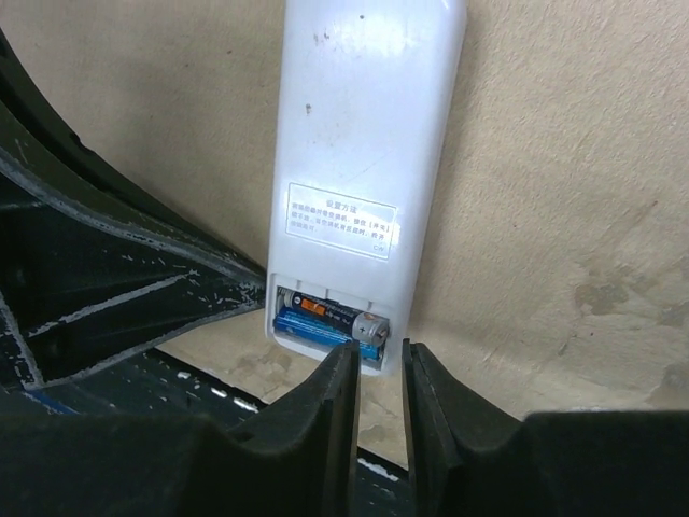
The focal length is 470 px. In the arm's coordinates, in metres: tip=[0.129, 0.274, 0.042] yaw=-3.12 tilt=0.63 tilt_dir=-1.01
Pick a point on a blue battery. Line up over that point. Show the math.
Blue battery: at (294, 323)
Where the gripper would land: (398, 327)
Error right in the image ≈ -0.040 m
Error up in the image ≈ -0.004 m
Image right, in the arm's axes = (cos(yaw), sin(yaw)) = (cos(-3.12), sin(-3.12)) = (-1.000, -0.022)
Image up, in the arm's axes = (-sin(yaw), cos(yaw)) = (0.022, -1.000)
Move = error right * image right + error up * image up = -0.040 * (-1.000, -0.022) + (-0.004) * (0.022, -1.000) = (0.040, 0.005) m
Target = tip + move = (0.129, 0.274) + (0.040, 0.005) = (0.169, 0.279) m
Distance to move = sqrt(0.040^2 + 0.005^2) = 0.040 m
Already lined up (within 0.02 m)? 0.040 >= 0.02, so no
